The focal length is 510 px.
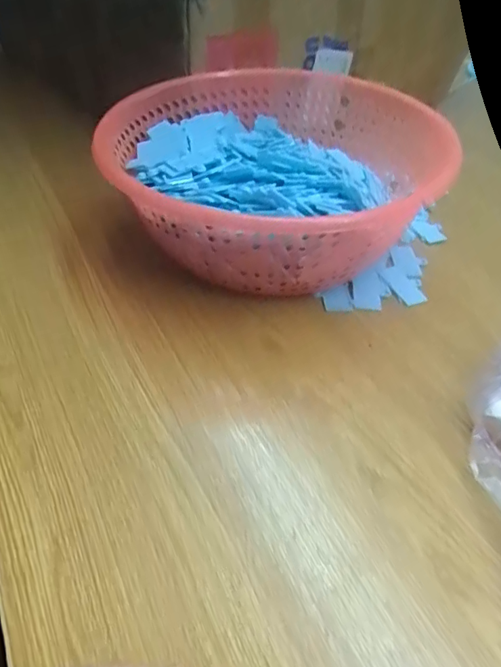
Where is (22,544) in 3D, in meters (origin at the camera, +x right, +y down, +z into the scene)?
(-0.128, 0.119, 0.289)

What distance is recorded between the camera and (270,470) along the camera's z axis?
33.9 centimetres

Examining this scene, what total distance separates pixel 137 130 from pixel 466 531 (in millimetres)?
470

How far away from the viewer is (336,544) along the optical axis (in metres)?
0.30

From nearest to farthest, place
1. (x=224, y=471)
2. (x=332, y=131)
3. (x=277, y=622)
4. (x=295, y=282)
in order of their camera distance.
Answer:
(x=277, y=622) < (x=224, y=471) < (x=295, y=282) < (x=332, y=131)

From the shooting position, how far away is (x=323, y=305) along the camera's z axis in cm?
47.6

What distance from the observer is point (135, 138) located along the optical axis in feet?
1.76

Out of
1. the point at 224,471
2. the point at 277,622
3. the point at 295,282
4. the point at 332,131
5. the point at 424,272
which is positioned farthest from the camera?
the point at 332,131

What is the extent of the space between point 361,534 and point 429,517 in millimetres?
47

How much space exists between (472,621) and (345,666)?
7.6 cm

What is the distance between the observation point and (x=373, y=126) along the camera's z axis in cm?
59.2

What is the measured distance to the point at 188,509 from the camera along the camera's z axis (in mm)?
317

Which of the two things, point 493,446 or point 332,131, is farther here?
point 332,131

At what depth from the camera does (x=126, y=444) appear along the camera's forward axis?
1.136ft

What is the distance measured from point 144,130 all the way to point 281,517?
422 millimetres

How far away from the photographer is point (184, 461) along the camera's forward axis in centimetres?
34.3

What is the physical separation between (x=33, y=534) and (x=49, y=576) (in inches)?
1.09

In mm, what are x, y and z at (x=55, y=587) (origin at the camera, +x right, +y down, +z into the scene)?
(-103, 135, 273)

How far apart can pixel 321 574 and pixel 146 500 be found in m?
0.11

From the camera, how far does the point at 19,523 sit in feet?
0.98

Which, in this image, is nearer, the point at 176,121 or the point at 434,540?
the point at 434,540

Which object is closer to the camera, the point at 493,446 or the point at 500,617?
the point at 500,617

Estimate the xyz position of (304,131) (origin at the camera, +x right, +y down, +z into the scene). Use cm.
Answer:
(6.6, -24.9, 63.3)
